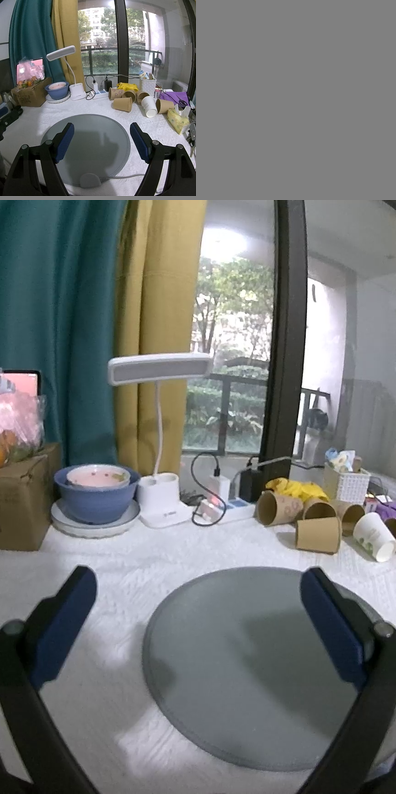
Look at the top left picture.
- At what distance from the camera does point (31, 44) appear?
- ~48.1 centimeters
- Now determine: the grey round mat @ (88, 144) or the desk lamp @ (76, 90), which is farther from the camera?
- The desk lamp
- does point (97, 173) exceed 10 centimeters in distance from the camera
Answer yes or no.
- Yes
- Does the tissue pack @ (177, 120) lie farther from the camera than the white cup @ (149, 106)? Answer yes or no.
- No
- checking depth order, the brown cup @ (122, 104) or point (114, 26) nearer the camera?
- The brown cup @ (122, 104)
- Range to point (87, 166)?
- ~20.3 centimeters
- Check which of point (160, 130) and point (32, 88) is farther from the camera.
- Point (32, 88)
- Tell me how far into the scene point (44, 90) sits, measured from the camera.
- ~55.0 centimeters
